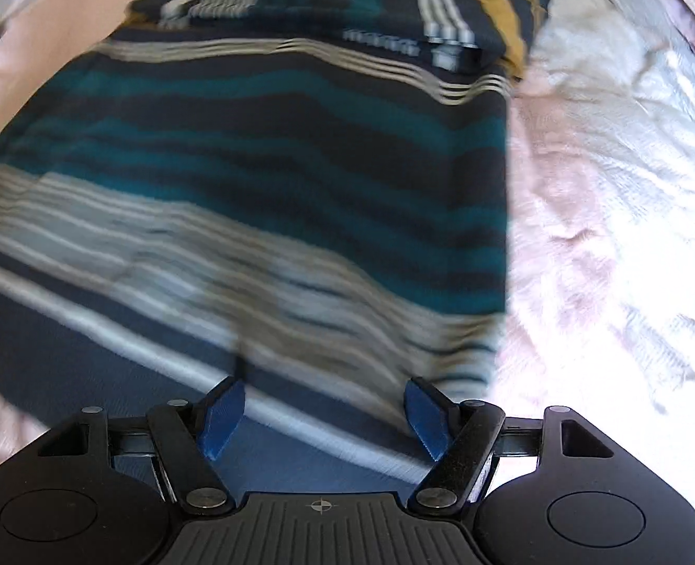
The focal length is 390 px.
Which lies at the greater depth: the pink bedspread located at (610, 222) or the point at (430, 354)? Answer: the pink bedspread located at (610, 222)
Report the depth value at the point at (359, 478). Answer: 165 millimeters
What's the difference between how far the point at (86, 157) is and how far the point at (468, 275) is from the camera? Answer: 49 millimeters
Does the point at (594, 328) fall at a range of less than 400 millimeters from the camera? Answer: yes
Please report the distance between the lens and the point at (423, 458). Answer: 167 millimeters
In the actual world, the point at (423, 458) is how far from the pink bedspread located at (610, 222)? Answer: 209 millimeters
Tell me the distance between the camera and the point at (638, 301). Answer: 209 millimeters
